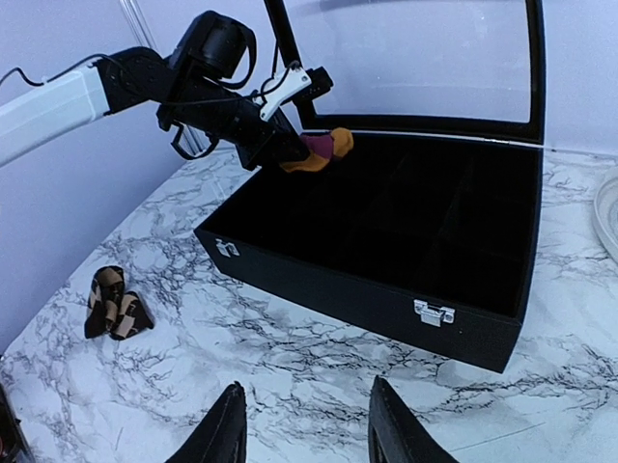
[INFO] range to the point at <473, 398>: 9 inches
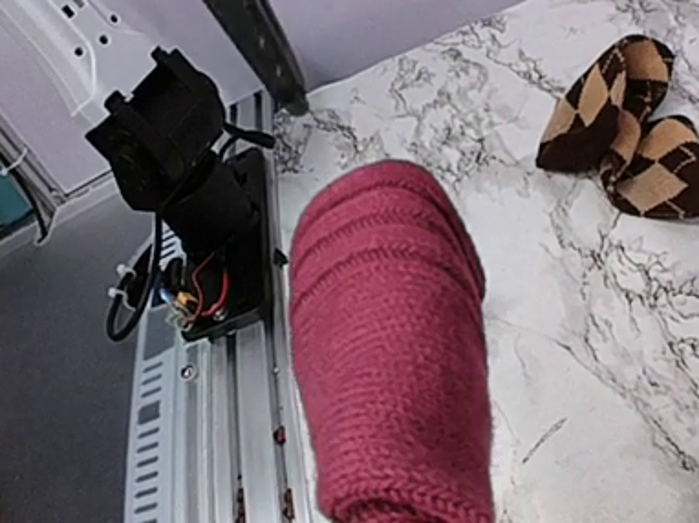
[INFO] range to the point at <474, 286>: 4 inches
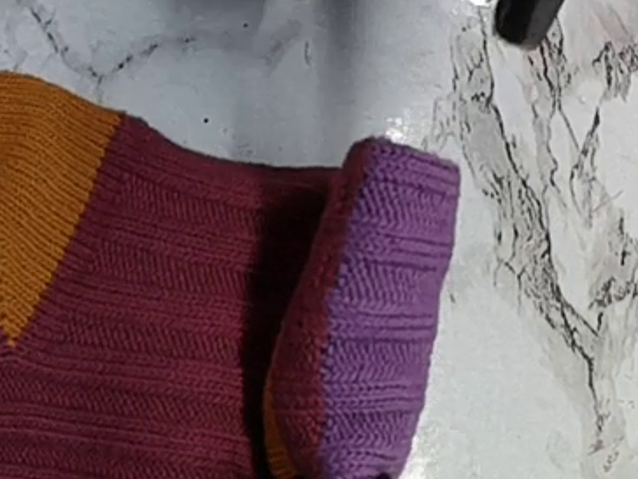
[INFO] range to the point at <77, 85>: 4 inches
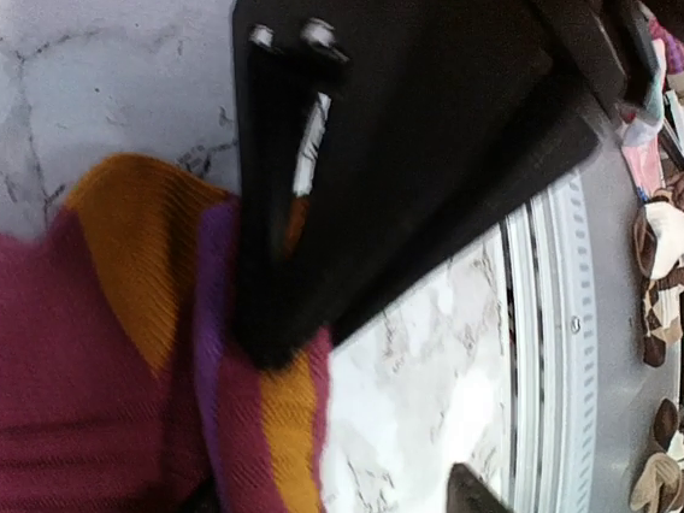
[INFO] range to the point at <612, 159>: 12 inches
